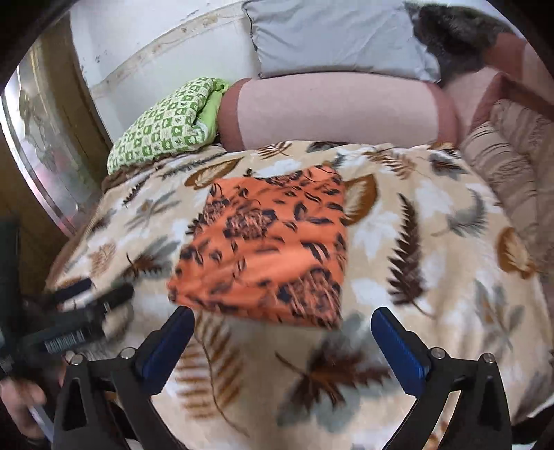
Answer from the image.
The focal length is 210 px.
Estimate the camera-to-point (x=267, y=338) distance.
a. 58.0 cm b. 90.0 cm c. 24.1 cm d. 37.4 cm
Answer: c.
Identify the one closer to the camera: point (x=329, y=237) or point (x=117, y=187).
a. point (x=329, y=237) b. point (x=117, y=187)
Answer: a.
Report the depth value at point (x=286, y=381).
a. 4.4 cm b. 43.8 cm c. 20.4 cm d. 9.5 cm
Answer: c.
